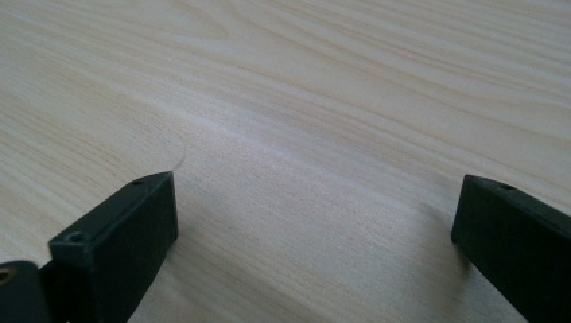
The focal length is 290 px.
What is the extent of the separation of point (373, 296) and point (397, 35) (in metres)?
0.117

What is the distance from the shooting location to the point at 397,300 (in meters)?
0.088

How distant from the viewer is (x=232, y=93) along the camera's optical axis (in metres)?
0.125

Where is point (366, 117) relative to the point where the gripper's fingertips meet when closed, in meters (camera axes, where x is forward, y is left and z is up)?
(0.006, -0.024, 0.024)

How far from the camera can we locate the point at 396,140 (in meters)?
0.113

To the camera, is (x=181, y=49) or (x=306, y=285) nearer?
(x=306, y=285)

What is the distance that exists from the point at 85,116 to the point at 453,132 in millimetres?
148

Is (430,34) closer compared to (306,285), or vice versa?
(306,285)

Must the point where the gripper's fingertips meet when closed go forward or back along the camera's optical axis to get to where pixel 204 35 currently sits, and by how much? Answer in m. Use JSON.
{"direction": "forward", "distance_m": 0.029}

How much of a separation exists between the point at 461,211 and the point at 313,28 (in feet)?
0.349

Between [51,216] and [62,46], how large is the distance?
0.087 meters

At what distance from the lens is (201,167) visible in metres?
0.109

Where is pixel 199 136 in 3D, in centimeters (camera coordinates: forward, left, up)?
(11.5, 3.3, 1.0)

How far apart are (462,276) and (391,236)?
0.024m

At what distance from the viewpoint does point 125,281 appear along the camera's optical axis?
0.062 m

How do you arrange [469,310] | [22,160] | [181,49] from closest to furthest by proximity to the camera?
[469,310]
[22,160]
[181,49]

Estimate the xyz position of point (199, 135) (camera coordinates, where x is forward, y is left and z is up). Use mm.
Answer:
(115, 33, 10)

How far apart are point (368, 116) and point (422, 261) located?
5.7 centimetres

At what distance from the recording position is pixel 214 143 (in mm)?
113

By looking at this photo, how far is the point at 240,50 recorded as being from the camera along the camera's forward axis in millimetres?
136

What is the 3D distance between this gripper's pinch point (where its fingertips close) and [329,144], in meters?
0.015

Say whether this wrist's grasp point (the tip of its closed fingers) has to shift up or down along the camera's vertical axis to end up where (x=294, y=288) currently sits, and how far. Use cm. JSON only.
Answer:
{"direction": "down", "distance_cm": 3.3}

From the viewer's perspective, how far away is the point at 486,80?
127 mm

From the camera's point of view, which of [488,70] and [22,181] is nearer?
[22,181]

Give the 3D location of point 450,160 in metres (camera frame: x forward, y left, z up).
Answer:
(0.109, -0.062, 0.000)

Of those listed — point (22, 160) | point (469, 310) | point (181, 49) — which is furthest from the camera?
point (181, 49)

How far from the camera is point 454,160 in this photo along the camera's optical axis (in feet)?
0.357
